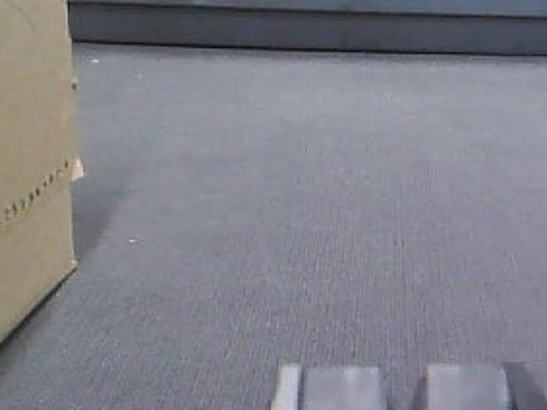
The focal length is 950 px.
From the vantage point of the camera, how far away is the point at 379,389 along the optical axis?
106 mm

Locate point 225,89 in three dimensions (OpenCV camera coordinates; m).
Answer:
(-0.041, -0.098, 0.817)

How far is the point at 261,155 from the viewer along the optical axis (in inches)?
26.58

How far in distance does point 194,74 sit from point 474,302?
45.4 cm

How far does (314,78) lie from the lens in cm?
84.1

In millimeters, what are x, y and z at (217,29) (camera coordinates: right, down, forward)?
(-55, -174, 954)

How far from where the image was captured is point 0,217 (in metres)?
0.429

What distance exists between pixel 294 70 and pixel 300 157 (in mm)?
216

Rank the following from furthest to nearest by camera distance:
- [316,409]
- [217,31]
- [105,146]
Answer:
1. [217,31]
2. [105,146]
3. [316,409]

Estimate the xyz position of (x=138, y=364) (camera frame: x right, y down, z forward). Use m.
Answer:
(-0.058, 0.070, 0.432)

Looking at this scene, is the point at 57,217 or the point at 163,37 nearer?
the point at 57,217

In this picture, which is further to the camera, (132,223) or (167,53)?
(167,53)

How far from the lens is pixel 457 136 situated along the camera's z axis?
70.7cm

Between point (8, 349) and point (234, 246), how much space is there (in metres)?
0.137

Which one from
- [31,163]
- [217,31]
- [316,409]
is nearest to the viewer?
[316,409]

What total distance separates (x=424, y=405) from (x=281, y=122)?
2.107 feet

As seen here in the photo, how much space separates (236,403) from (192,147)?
31.7cm

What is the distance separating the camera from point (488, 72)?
33.48 inches

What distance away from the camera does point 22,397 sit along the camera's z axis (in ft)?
1.361

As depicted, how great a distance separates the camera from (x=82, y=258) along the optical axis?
1.746ft

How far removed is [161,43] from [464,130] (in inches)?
14.73

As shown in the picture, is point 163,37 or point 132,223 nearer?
point 132,223

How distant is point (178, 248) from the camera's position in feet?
1.769
